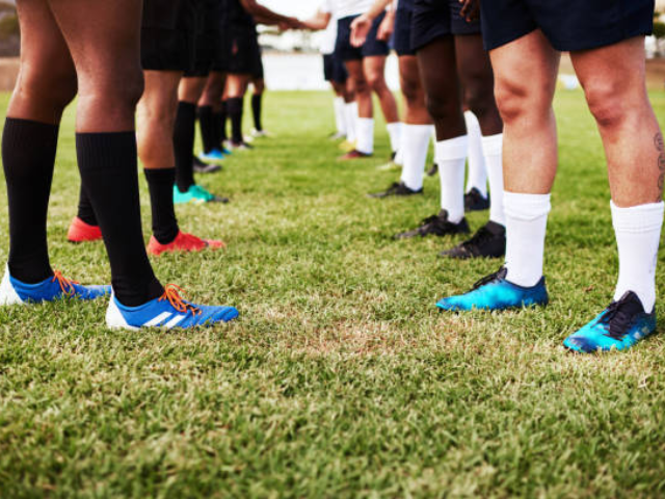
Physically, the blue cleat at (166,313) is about 0.3 m in length.
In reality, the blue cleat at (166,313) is 0.1 m wide.
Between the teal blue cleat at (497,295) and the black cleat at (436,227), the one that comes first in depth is the teal blue cleat.
